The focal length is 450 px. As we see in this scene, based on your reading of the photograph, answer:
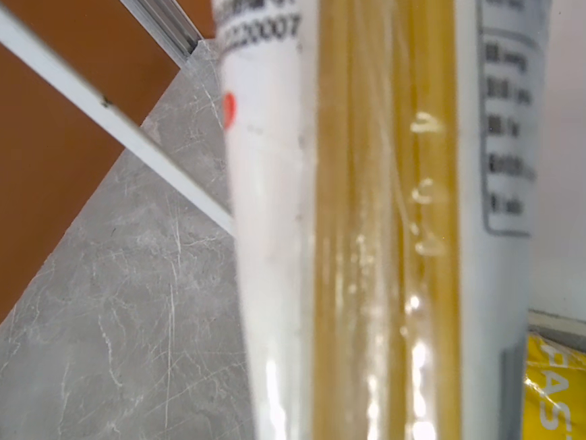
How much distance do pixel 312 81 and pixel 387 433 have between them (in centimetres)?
4.1

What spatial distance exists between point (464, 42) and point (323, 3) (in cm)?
1.8

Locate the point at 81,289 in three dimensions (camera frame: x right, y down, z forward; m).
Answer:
(-0.205, 0.065, 0.526)

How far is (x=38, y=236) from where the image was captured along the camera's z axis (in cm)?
63.2

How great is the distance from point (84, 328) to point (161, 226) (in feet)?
0.361

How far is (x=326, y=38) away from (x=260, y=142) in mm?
15

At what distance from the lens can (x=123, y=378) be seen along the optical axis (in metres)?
0.430

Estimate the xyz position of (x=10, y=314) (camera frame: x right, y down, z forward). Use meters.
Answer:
(-0.287, 0.092, 0.566)

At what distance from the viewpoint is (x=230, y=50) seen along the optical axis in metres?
0.066

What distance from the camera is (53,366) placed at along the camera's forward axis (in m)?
0.484

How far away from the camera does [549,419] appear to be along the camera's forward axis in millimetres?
212

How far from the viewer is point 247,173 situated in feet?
0.206

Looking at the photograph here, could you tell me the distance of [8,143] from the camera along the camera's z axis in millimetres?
603

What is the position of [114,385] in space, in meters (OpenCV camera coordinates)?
(-0.142, 0.128, 0.431)

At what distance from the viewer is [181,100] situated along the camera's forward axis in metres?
0.636

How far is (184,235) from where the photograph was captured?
487mm
